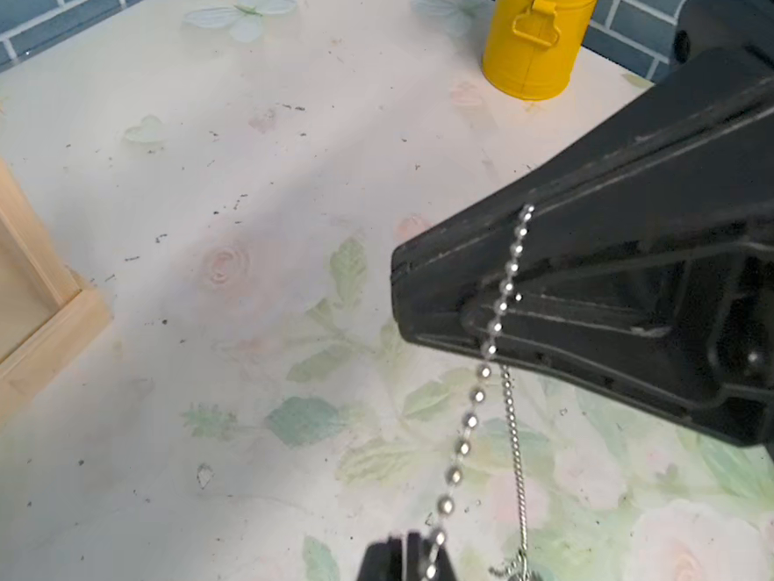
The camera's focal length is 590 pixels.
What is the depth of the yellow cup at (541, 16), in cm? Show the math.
Actual span ≈ 8.3 cm
Edges: (496, 2), (585, 31)
Span in the image = √((585 - 496)² + (31 - 2)²) = 94 px
Depth = focal length × actual span / span in the image = 590 × 8.3 / 94 = 52.1 cm
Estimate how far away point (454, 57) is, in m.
0.606
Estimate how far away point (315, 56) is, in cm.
58.4
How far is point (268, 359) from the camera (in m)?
0.399
